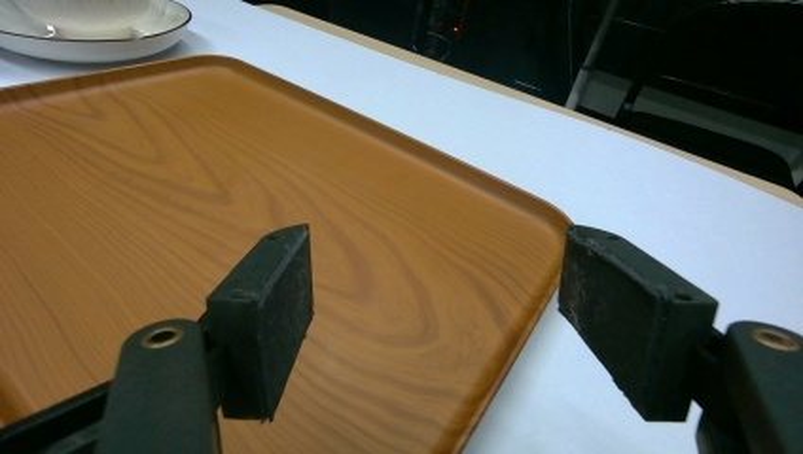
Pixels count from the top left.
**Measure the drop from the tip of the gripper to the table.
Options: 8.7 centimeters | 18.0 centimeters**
8.7 centimeters

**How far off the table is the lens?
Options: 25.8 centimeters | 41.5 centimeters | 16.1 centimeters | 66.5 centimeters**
16.1 centimeters

